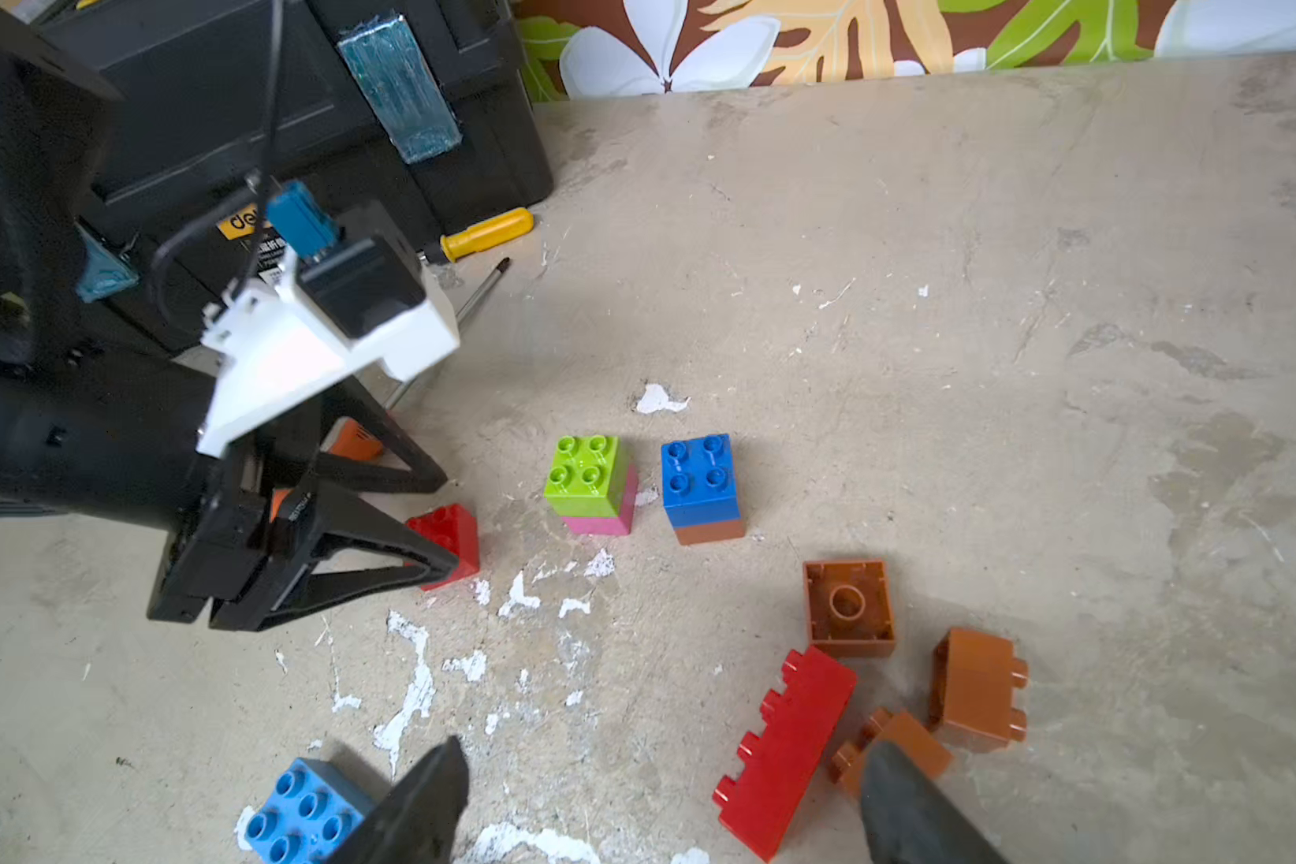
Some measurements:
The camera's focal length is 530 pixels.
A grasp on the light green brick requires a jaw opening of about four centimetres.
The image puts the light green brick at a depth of twenty-four centimetres.
